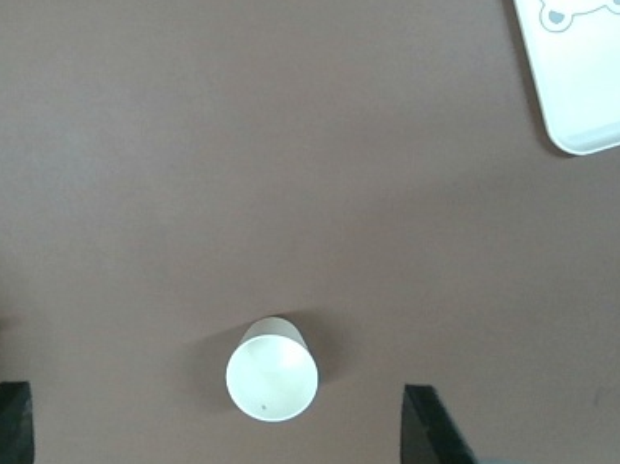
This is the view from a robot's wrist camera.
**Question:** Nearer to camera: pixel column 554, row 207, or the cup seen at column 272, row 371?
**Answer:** Between pixel column 554, row 207 and the cup seen at column 272, row 371, the one closer to the camera is the cup seen at column 272, row 371.

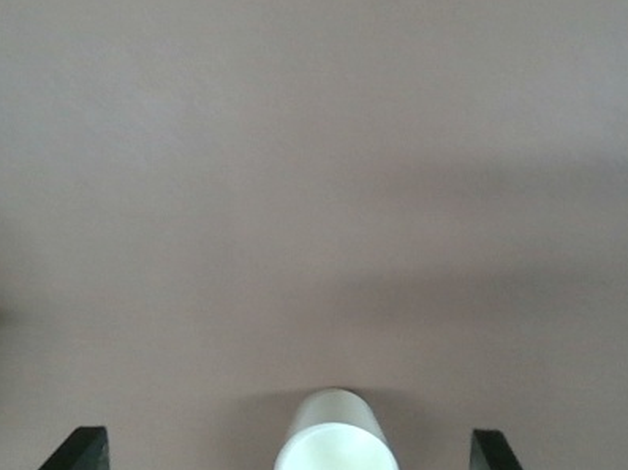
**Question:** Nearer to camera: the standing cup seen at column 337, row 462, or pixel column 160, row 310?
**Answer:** Between the standing cup seen at column 337, row 462 and pixel column 160, row 310, the one closer to the camera is the standing cup seen at column 337, row 462.

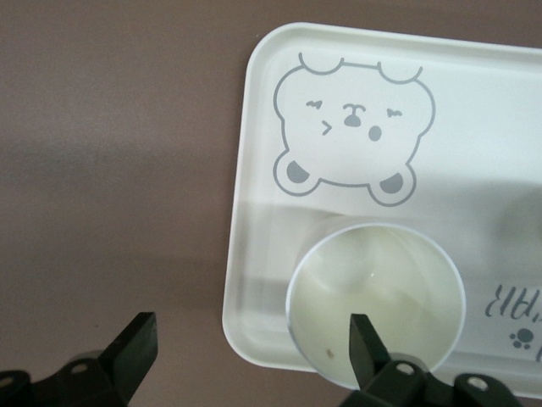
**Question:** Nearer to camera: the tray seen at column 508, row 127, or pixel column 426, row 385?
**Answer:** Between the tray seen at column 508, row 127 and pixel column 426, row 385, the one closer to the camera is pixel column 426, row 385.

